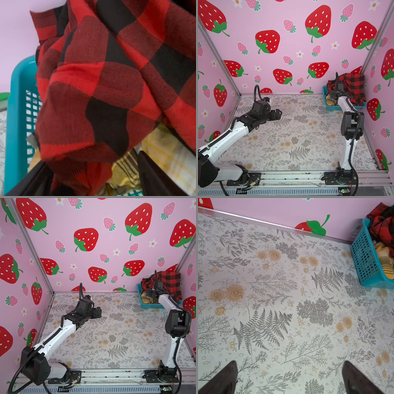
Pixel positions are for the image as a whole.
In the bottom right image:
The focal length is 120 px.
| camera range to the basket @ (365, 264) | 45.1 cm |
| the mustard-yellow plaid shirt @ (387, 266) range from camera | 40.0 cm |
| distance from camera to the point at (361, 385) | 6.8 cm |
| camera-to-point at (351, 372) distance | 7.9 cm |
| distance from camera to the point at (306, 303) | 36.0 cm |
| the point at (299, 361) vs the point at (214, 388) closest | the point at (214, 388) |
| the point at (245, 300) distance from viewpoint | 29.6 cm |
